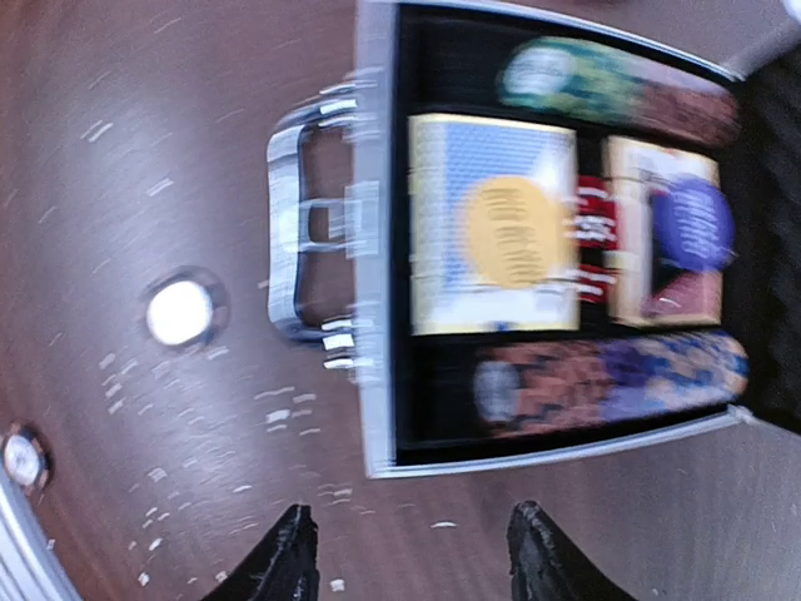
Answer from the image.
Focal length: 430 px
The displacement from the fingertips to the yellow disc seen at x=516, y=244 in the end-effector frame is 41 mm right, 40 mm up and 97 mm forward.
For the fingertips to be even with the purple disc seen at x=693, y=224, the arm must advance 104 mm.
In the wrist camera view, aligning the jaws with the purple disc seen at x=693, y=224 takes a move of 133 mm right and 52 mm up.
